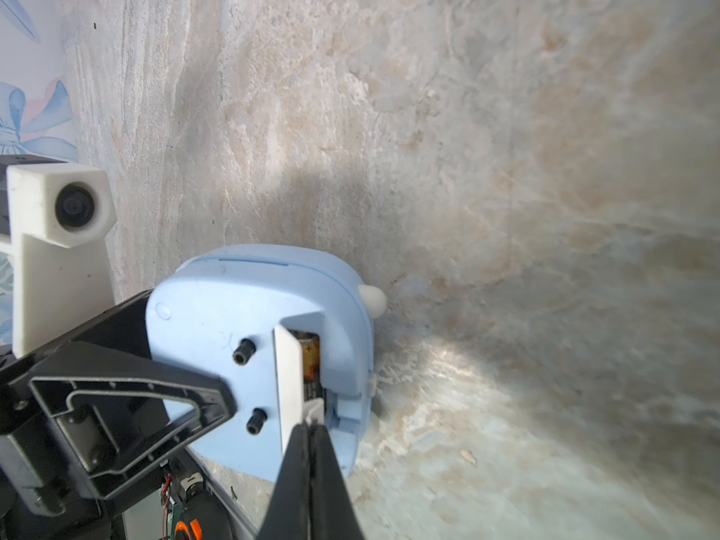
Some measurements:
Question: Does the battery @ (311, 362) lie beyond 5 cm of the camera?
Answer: yes

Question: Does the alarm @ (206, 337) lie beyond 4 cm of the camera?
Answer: yes

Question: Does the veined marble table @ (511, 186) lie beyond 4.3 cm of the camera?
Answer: yes

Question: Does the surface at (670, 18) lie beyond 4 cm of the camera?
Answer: yes

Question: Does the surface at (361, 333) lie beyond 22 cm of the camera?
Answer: no

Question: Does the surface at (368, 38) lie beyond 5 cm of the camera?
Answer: yes

